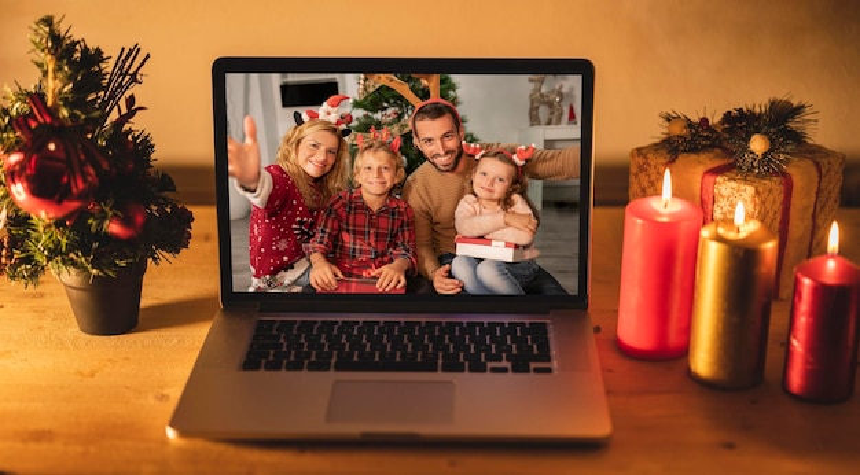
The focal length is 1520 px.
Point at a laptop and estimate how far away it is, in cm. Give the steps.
Pixel: (403, 330)
Edge pixels: (250, 437), (592, 66)
Apparent size = √((592 − 250)² + (437 − 66)²) = 505 px
Real size ≈ 44.5 cm
Depth = focal length × real size / apparent size = 1520 × 44.5 / 505 = 133.9 cm
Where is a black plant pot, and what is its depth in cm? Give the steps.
Pixel: (106, 299)
Edge pixels: (70, 304), (139, 295)
Apparent size = √((139 − 70)² + (304 − 295)²) = 70 px
Real size ≈ 6.4 cm
Depth = focal length × real size / apparent size = 1520 × 6.4 / 70 = 139.0 cm
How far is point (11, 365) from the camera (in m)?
1.348
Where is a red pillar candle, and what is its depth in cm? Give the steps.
Pixel: (657, 275)
Edge pixels: (650, 358), (666, 169)
Apparent size = √((666 − 650)² + (358 − 169)²) = 190 px
Real size ≈ 16.6 cm
Depth = focal length × real size / apparent size = 1520 × 16.6 / 190 = 132.8 cm
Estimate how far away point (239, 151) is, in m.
1.382
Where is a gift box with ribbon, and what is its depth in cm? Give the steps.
Pixel: (759, 187)
Edge pixels: (632, 151), (835, 214)
Apparent size = √((835 − 632)² + (214 − 151)²) = 213 px
Real size ≈ 20.2 cm
Depth = focal length × real size / apparent size = 1520 × 20.2 / 213 = 144.2 cm
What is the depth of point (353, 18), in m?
1.616
